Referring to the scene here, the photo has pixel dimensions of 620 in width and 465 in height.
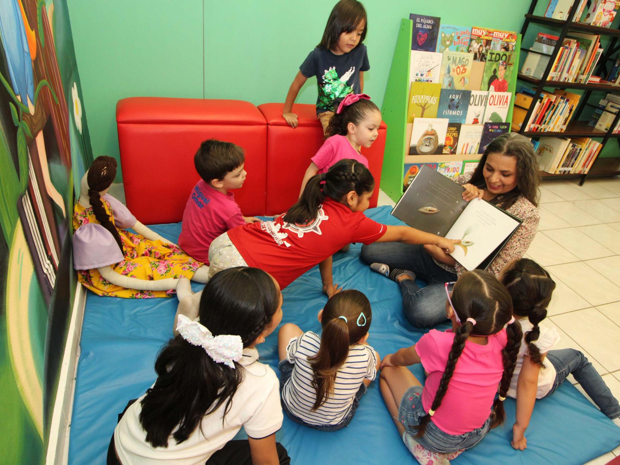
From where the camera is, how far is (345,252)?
2422mm

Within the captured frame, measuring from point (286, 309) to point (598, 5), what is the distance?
339cm

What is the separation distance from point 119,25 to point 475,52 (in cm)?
259

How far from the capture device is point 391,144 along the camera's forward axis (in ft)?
10.3

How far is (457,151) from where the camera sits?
341 cm

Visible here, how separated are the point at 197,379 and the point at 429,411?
763 mm

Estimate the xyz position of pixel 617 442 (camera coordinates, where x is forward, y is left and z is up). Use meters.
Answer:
(1.57, -1.20, -0.82)

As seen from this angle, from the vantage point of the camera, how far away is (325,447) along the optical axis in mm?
1391

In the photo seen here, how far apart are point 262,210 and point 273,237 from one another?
103 cm

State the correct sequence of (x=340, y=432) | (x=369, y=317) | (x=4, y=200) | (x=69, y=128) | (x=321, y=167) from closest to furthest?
(x=4, y=200) → (x=369, y=317) → (x=340, y=432) → (x=69, y=128) → (x=321, y=167)

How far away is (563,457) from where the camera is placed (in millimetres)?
1477

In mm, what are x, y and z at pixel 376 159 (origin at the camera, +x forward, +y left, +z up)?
(2791, -468, 513)

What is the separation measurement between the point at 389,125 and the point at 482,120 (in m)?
0.90

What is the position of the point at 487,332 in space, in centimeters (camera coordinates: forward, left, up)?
(120, -53, -30)

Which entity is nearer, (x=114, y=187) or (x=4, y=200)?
(x=4, y=200)

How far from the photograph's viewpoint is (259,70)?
2.68 m

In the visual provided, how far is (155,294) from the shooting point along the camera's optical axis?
1.87 meters

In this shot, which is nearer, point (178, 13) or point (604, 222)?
point (178, 13)

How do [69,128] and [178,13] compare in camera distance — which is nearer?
[69,128]

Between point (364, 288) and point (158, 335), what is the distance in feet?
3.46

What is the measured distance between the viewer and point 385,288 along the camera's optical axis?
218 cm

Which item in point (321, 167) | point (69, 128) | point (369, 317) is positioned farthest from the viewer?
point (321, 167)

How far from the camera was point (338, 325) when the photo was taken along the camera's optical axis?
1.13m
